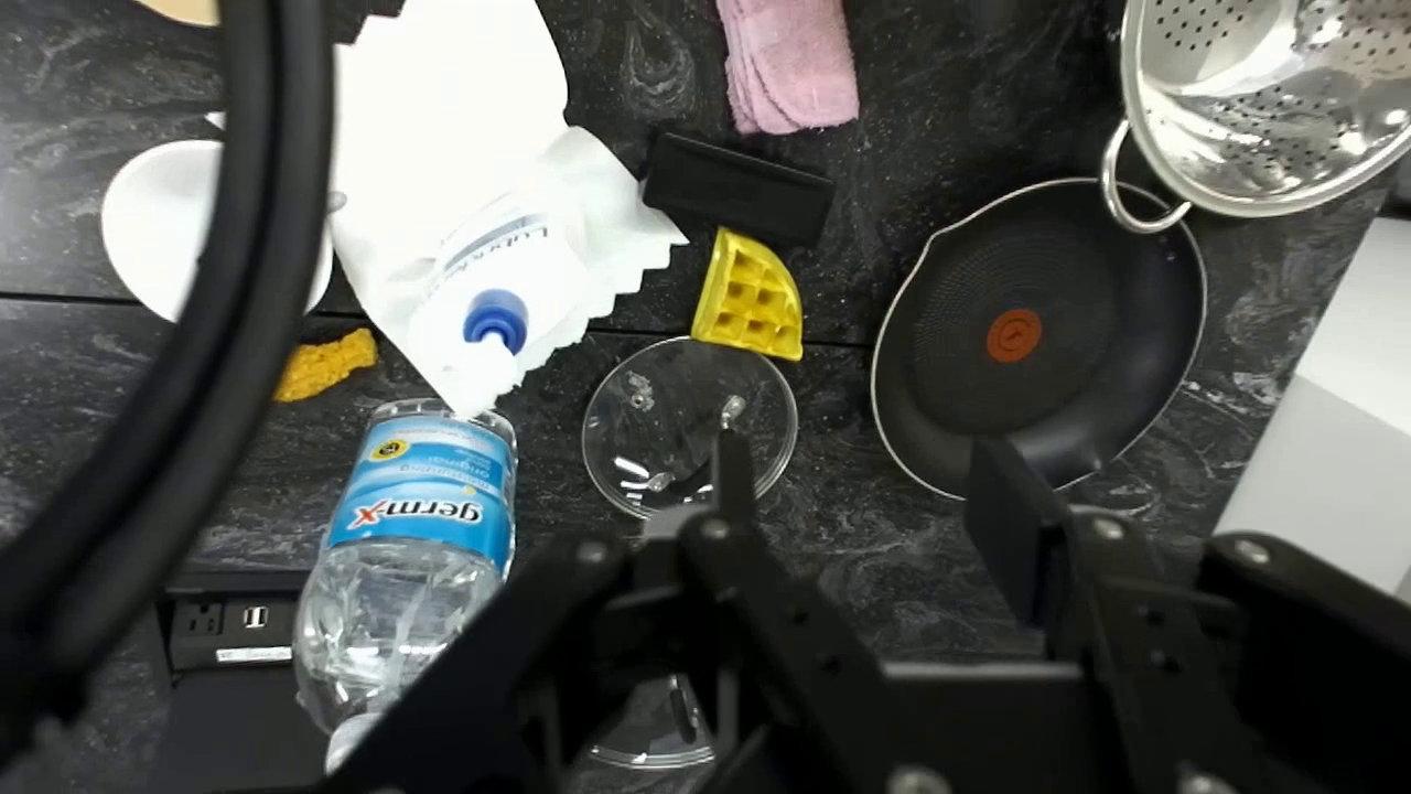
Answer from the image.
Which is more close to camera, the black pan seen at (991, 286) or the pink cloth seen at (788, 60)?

The pink cloth

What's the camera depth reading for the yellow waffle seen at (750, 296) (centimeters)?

~56.1 centimetres

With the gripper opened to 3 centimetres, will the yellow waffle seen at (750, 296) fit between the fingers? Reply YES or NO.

NO

